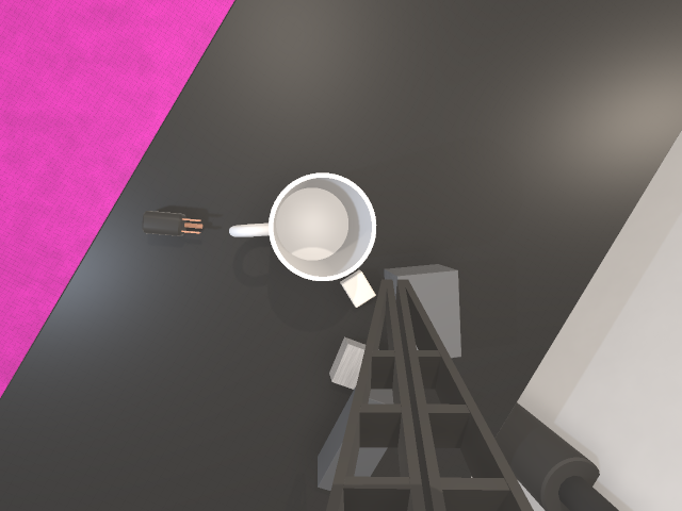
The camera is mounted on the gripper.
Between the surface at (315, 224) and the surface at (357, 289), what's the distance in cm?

8.8

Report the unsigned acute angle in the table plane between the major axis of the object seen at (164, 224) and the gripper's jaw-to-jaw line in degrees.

6

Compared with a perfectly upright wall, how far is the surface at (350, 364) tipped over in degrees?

90

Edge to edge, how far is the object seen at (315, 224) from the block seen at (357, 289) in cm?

2.9

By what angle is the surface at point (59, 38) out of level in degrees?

0

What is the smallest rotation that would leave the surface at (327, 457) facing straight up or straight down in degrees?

89

